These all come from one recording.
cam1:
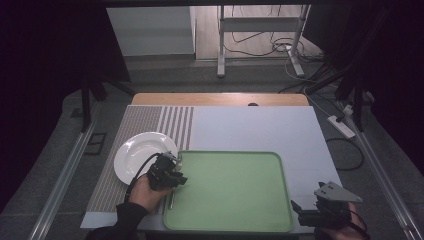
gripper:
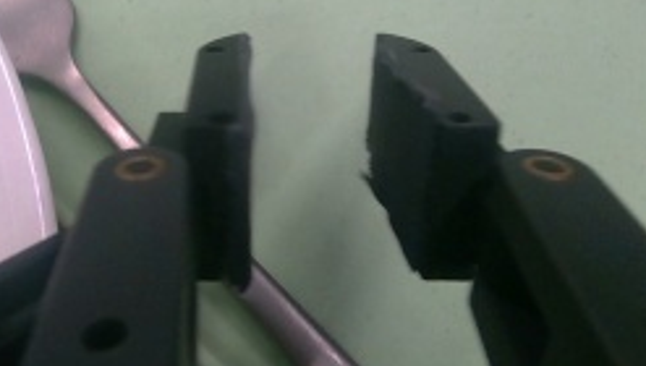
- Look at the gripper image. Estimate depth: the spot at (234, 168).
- 80 millimeters
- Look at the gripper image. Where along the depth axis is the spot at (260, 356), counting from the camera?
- 117 millimeters
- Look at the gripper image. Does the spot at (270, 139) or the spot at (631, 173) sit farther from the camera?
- the spot at (631, 173)
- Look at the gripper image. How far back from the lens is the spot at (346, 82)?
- 130 millimeters
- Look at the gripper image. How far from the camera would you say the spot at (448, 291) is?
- 134 millimeters
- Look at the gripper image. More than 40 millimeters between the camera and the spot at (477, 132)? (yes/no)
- yes
